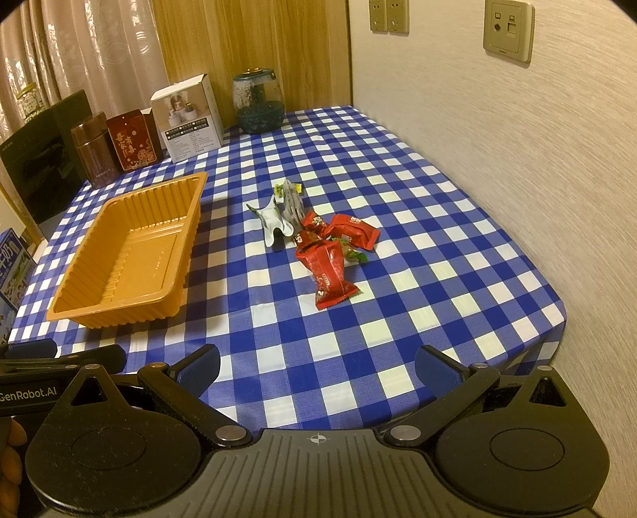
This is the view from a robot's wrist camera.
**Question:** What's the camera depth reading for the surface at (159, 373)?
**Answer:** The surface at (159, 373) sits 81 millimetres from the camera.

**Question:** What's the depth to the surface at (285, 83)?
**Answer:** Relative to the camera, the surface at (285, 83) sits at a depth of 707 millimetres.

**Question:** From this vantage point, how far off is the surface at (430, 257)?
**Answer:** The camera's distance to the surface at (430, 257) comes out to 361 millimetres.

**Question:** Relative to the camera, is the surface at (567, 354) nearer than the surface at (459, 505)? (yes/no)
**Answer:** No

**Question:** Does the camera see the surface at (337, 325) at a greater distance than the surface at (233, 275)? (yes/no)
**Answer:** No

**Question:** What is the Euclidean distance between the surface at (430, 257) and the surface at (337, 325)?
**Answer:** Measured point to point, the surface at (430, 257) and the surface at (337, 325) are 155 millimetres apart.

